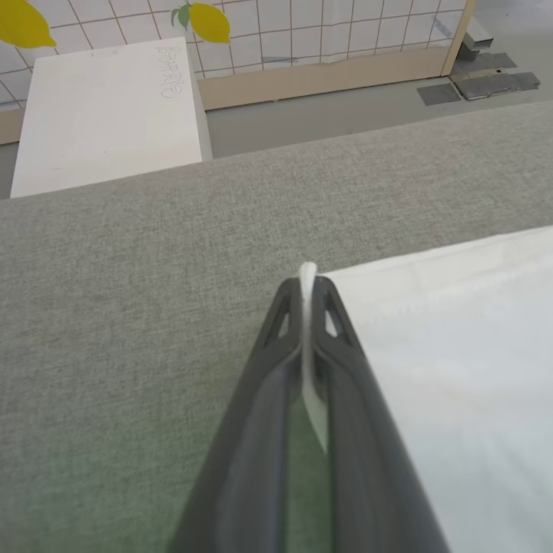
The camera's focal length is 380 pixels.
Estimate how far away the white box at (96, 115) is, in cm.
48.3
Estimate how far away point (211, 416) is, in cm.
9.9
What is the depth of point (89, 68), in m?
0.52
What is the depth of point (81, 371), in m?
0.11
